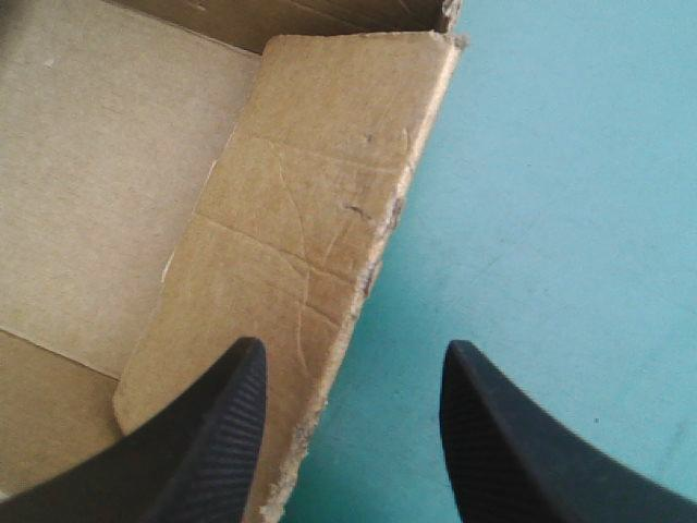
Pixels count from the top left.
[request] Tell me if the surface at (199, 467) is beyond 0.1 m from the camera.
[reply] No
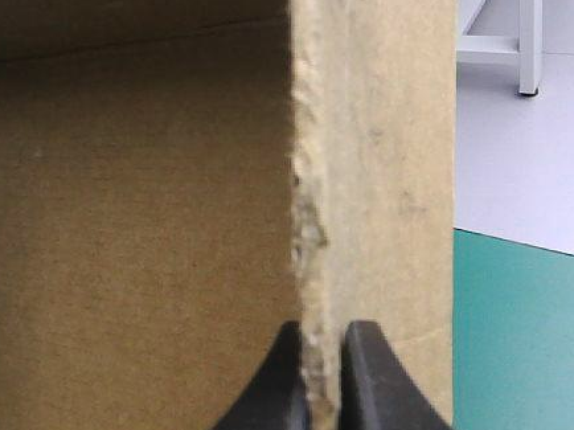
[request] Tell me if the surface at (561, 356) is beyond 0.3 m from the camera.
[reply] Yes
